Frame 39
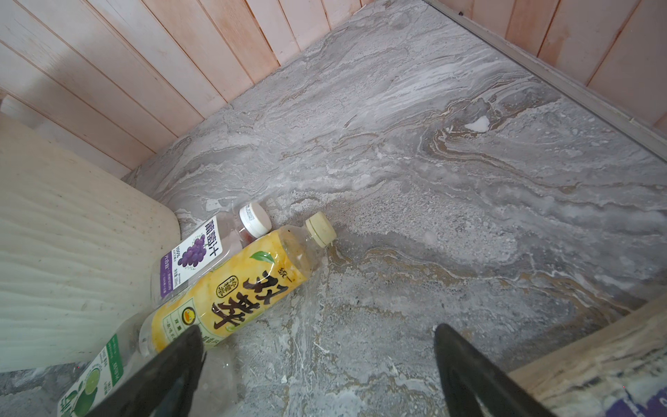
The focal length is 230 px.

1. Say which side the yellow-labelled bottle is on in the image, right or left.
left
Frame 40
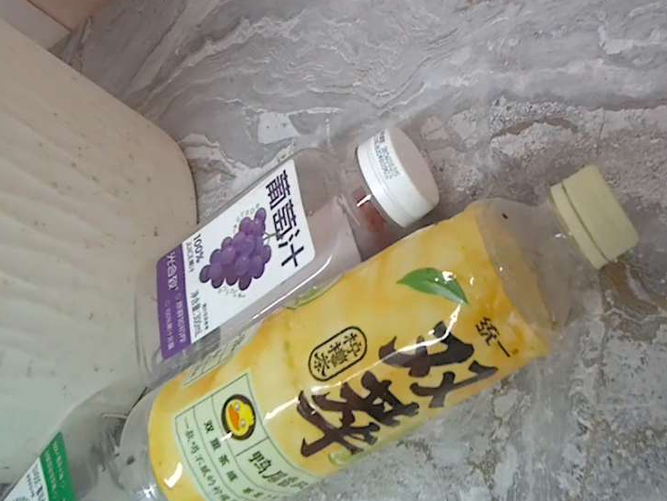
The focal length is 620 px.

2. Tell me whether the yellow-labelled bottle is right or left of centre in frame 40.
right
